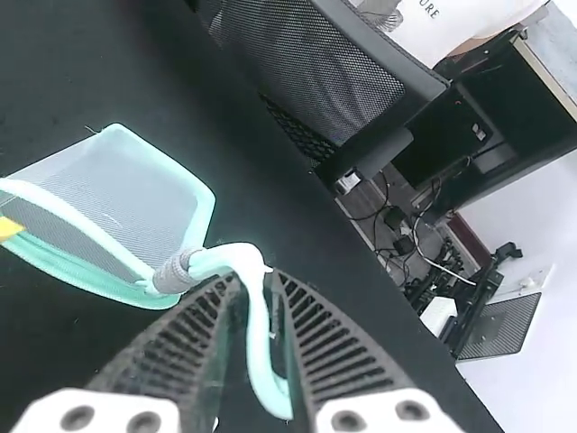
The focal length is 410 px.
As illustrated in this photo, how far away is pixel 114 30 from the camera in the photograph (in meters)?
0.43

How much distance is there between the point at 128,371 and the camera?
3.38 inches

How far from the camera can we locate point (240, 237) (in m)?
0.41

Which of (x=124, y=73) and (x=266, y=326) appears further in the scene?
(x=124, y=73)

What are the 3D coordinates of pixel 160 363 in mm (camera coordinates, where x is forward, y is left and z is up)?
(89, 31, -32)

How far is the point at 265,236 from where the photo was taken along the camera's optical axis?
425mm

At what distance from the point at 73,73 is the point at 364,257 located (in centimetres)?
35.7

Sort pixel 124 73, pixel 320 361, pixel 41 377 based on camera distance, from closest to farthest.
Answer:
1. pixel 320 361
2. pixel 41 377
3. pixel 124 73

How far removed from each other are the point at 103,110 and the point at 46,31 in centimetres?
9.8

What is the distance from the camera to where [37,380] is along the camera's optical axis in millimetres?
294

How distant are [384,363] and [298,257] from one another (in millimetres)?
345

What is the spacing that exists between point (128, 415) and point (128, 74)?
1.377 feet

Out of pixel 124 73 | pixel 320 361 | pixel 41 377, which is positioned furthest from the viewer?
pixel 124 73

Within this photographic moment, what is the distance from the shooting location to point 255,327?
122 millimetres

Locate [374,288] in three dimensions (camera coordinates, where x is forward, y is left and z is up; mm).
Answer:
(467, -84, -82)

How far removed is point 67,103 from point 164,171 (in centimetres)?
11.1

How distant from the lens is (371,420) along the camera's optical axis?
0.235 feet

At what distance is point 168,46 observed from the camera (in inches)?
17.96

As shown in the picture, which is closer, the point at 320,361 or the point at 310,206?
the point at 320,361

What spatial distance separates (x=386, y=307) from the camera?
465 mm

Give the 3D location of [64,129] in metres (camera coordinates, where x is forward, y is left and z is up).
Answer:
(0.368, 0.213, 0.079)

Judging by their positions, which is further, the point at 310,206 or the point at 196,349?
the point at 310,206

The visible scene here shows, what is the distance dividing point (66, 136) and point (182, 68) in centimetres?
15.1
